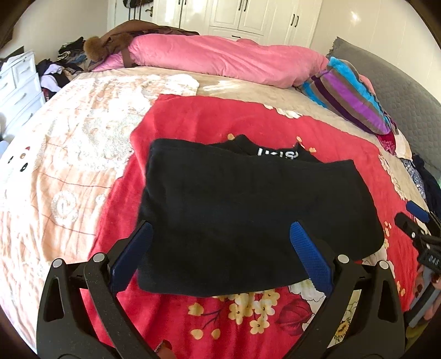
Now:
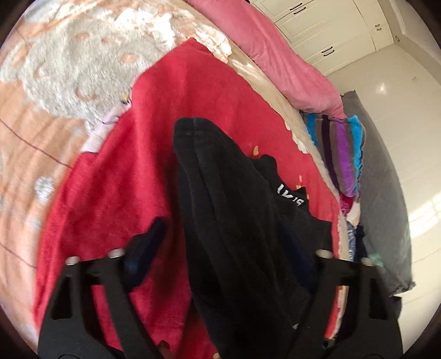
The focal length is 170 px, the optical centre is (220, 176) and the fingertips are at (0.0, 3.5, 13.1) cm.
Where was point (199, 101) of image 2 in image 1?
[168, 129]
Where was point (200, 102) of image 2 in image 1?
[169, 129]
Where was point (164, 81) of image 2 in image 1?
[143, 130]
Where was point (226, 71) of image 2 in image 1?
[189, 101]
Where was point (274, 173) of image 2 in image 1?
[248, 144]
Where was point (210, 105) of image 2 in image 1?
[177, 128]
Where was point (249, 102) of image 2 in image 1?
[216, 109]
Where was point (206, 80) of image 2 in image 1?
[169, 116]
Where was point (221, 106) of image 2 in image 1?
[186, 124]
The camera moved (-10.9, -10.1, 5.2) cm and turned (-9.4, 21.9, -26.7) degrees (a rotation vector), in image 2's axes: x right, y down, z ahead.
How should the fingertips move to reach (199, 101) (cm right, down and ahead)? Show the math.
Match in image 1: (168, 129)
Lens distortion: small
Corrected for the turn = (168, 129) rotated by (9.4, -21.9, 26.7) degrees = (123, 43)
Shift in x = 123 - 199 = -76 px
Pixels from centre = 123 - 220 = -97 px
Depth = (focal length * move right - pixels from centre * move ahead) / shift = (170 * (-10.9) - (-97) * 5.2) / (-76) = (-1853 - (-504.4)) / (-76) = -1348.6 / (-76) = 17.7 cm
Right of the camera: about -2.3 cm
Down from the camera: about -8.4 cm
From the fingertips = (right, down, depth) - fingertips = (-2.3, -8.4, 17.7) - (0.0, 3.5, 13.1) = (-2.3, -11.9, 4.6) cm
Would the fingertips close on that exact spot? no
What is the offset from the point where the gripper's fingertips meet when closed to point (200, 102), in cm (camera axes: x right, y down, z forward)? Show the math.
Match in image 1: (169, 129)
Lens distortion: small
Corrected for the turn = (169, 129) rotated by (9.4, -21.9, 26.7) degrees = (124, 44)
Shift in x = 124 - 200 = -76 px
Pixels from centre = 124 - 220 = -96 px
Depth = (focal length * move right - pixels from centre * move ahead) / shift = (170 * (-10.9) - (-96) * 5.2) / (-76) = (-1853 - (-499.2)) / (-76) = -1353.8 / (-76) = 17.8 cm
Right of the camera: about -2.2 cm
Down from the camera: about -8.2 cm
From the fingertips = (right, down, depth) - fingertips = (-2.2, -8.2, 17.8) - (0.0, 3.5, 13.1) = (-2.2, -11.7, 4.7) cm
Would the fingertips close on that exact spot? no
